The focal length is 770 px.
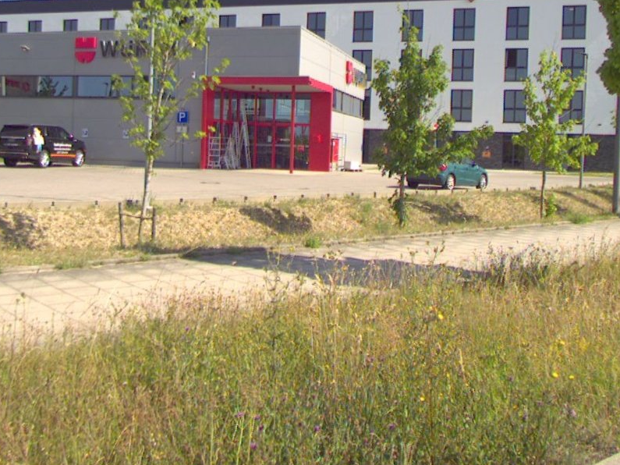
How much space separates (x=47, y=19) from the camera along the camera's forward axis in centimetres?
7193

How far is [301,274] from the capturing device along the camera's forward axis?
826 cm

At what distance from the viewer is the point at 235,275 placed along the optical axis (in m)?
8.06

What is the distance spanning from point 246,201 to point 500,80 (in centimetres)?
4590

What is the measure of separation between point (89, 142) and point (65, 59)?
14.6 feet

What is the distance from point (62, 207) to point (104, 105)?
2262cm

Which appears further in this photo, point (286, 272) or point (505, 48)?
point (505, 48)

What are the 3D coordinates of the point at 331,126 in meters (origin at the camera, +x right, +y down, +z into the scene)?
(1.00, -5.29, 39.81)

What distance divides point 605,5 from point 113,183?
19214 mm

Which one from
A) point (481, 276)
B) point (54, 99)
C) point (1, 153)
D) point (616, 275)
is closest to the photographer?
point (481, 276)

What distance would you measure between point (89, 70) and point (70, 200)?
22.6 m

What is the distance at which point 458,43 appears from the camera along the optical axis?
62727mm

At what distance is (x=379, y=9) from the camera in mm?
64072

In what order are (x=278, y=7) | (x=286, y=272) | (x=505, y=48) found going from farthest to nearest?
(x=278, y=7)
(x=505, y=48)
(x=286, y=272)

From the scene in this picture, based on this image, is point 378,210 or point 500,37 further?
point 500,37

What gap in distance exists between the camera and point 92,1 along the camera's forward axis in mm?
70601

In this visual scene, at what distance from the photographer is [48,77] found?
4321 centimetres

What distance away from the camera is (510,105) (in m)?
62.4

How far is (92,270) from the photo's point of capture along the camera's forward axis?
7.94m

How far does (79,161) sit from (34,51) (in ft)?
23.6

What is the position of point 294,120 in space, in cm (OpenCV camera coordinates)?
(-77, -510, 3637)

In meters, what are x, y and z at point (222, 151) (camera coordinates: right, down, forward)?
(-4.49, -3.96, 38.85)

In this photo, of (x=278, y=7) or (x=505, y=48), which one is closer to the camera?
(x=505, y=48)
